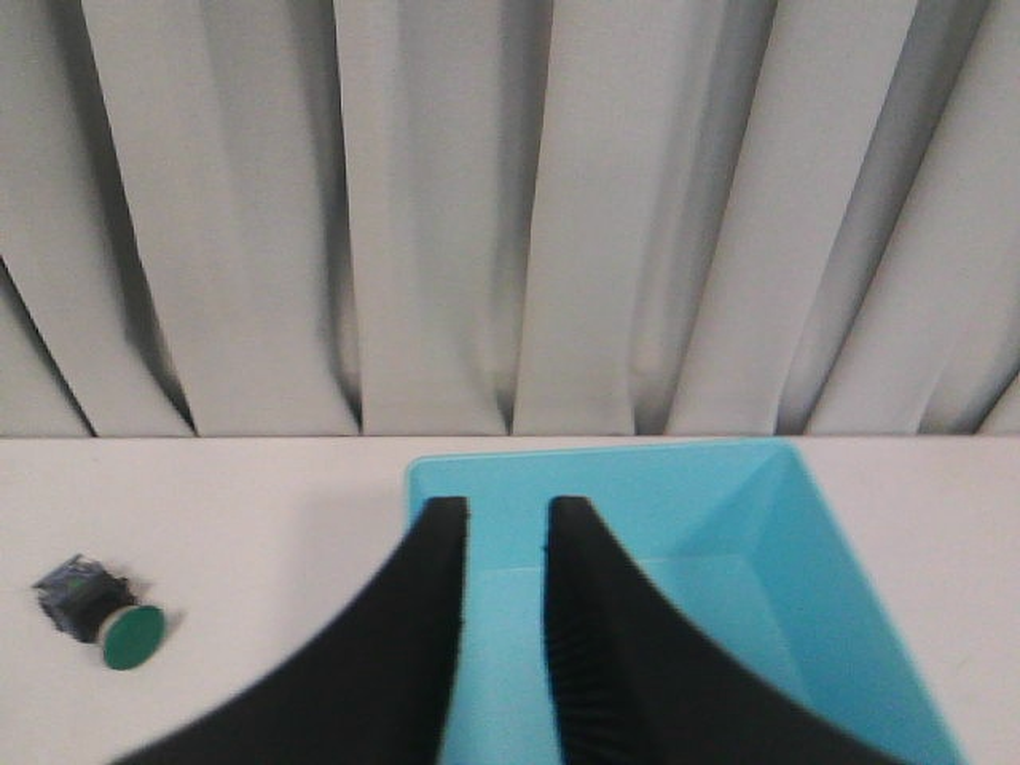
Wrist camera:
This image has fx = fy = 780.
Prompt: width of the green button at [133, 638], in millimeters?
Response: Measured across, the green button at [133, 638] comes to 32 mm.

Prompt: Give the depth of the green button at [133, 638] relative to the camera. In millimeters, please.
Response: The distance from the camera to the green button at [133, 638] is 458 mm.

